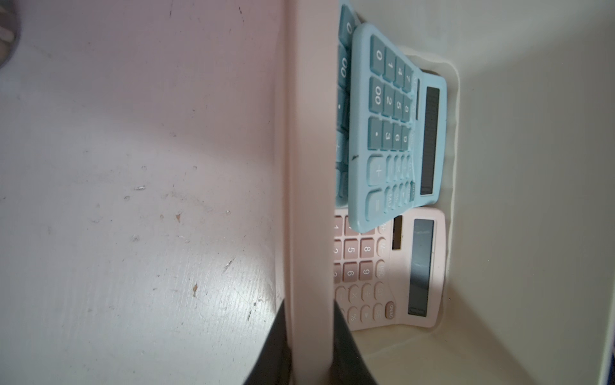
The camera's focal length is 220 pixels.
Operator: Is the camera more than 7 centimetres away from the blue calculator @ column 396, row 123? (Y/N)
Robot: Y
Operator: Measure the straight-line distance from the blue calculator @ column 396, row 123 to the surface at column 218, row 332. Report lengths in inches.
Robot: About 9.0 inches
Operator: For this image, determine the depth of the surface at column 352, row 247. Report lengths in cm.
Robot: About 19.2 centimetres
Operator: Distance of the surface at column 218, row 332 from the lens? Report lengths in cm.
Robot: About 20.2 centimetres
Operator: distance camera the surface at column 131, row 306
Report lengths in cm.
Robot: About 17.9 centimetres
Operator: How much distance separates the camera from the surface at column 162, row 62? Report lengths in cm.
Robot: About 17.1 centimetres
